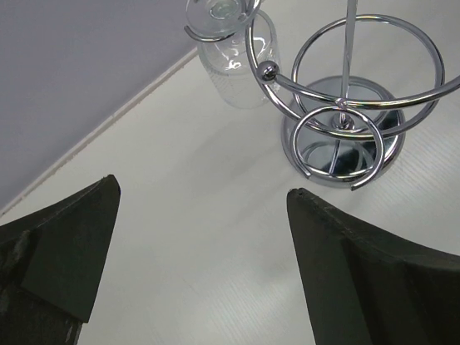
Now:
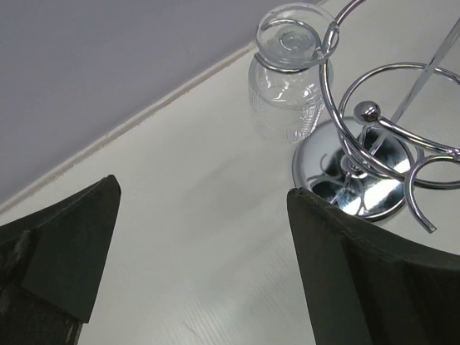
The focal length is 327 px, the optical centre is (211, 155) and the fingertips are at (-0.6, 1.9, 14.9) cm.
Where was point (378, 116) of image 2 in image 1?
[276, 74]
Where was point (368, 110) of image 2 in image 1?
[266, 69]
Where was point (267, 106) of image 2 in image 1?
[220, 76]
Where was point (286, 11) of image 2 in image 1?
out of view
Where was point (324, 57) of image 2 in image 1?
[248, 20]
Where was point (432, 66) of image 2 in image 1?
[350, 15]
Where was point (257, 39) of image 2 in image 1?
[188, 13]
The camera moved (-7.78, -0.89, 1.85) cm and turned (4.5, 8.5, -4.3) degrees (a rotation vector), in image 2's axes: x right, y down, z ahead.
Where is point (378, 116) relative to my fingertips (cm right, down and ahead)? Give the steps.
In image 1: (276, 74)
Lens distortion: small
Without the rotation = (276, 74) rotated by (-4.5, -8.5, 4.3) degrees = (231, 105)
Shift in x = 231 - 378 = -147 px
Pixels from centre = 231 - 211 = 20 px
Depth = (focal length * move right - pixels from centre * move ahead) / shift = (327 * (-7.78) - 20 * 1.85) / (-147) = (-2544.06 - 37) / (-147) = -2581.06 / (-147) = 17.6 cm
Right of the camera = (x - centre x) * depth / focal length = (378 - 211) * 17.6 / 327 = 9.0 cm
Down from the camera = (y - centre y) * depth / focal length = (116 - 155) * 17.6 / 327 = -2.1 cm
Offset = (right, down, depth) - fingertips = (9.0, -2.1, 17.6) - (-0.6, 1.9, 14.9) = (9.6, -4.0, 2.7) cm
Would the fingertips close on that exact spot? no
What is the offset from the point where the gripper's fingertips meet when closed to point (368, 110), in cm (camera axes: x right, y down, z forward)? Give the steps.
In image 1: (266, 69)
Lens distortion: small
Without the rotation = (266, 69) rotated by (-4.5, -8.5, 4.3) degrees = (222, 99)
Shift in x = 222 - 368 = -146 px
Pixels from centre = 222 - 211 = 11 px
Depth = (focal length * move right - pixels from centre * move ahead) / shift = (327 * (-7.78) - 11 * 1.85) / (-146) = (-2544.06 - 20.35) / (-146) = -2564.41 / (-146) = 17.6 cm
Right of the camera = (x - centre x) * depth / focal length = (368 - 211) * 17.6 / 327 = 8.5 cm
Down from the camera = (y - centre y) * depth / focal length = (110 - 155) * 17.6 / 327 = -2.4 cm
Offset = (right, down, depth) - fingertips = (8.5, -2.4, 17.6) - (-0.6, 1.9, 14.9) = (9.1, -4.3, 2.7) cm
Would the fingertips close on that exact spot? no
